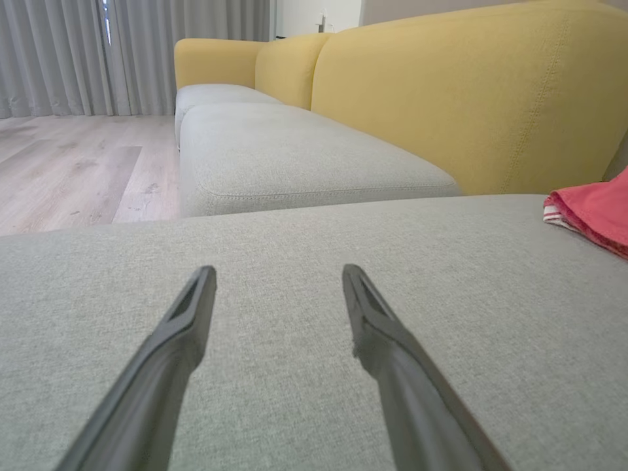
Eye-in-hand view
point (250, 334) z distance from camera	180 mm.
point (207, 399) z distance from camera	142 mm.
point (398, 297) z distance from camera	225 mm.
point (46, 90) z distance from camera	2688 mm.
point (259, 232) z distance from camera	304 mm.
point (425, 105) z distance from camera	839 mm.
